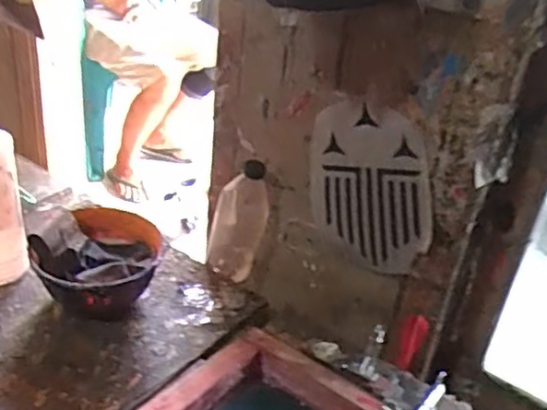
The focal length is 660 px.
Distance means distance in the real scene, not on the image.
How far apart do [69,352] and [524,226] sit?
0.571 metres

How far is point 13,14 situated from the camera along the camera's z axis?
3.081 ft

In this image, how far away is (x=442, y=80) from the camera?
27.57 inches

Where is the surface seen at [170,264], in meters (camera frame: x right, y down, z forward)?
(-0.147, 0.086, 0.935)

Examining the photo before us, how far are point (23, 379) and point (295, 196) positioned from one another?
1.321 ft

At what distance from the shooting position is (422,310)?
83.8 cm

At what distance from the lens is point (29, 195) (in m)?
1.012

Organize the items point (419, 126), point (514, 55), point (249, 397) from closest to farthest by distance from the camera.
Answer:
1. point (514, 55)
2. point (419, 126)
3. point (249, 397)

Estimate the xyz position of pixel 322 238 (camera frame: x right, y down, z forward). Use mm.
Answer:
(64, 44, 881)

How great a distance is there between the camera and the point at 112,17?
1880 mm

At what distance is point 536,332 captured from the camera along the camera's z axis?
7.083ft

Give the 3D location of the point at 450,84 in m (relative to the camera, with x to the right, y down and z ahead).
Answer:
(0.183, -0.125, 0.696)

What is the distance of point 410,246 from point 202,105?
1.478m

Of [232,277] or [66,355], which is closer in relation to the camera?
[66,355]

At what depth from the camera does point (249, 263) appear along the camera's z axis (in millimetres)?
953

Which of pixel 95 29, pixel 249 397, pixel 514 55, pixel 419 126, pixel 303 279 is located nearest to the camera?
pixel 514 55

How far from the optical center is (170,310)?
0.857m

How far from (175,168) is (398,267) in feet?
5.212

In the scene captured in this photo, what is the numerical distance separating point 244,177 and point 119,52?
1185 mm

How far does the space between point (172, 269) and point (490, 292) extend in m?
0.427

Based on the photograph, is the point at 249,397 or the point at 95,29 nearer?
the point at 249,397

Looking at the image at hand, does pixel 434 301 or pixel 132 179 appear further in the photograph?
pixel 132 179

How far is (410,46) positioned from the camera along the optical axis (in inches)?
29.32
